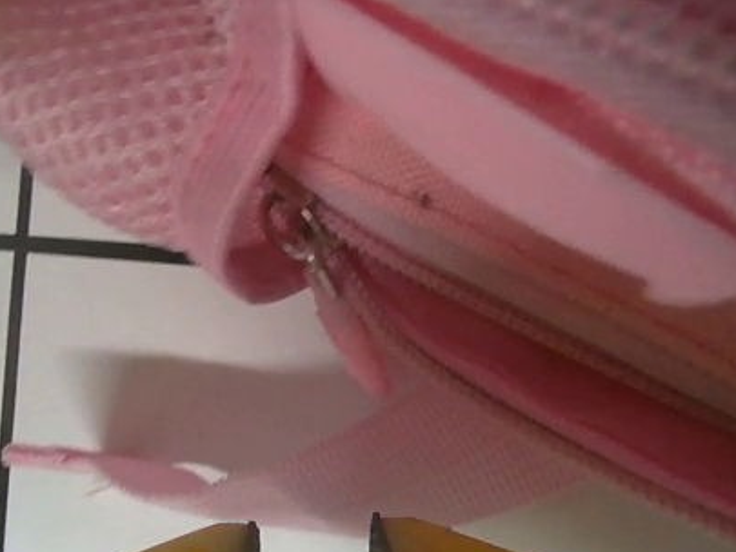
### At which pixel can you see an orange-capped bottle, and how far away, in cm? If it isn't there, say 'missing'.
missing

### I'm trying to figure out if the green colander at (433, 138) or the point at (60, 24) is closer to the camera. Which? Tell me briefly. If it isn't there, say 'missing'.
missing

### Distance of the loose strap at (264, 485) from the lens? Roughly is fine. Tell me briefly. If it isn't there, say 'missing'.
The estimated depth of the loose strap at (264, 485) from the camera is 13 centimetres.

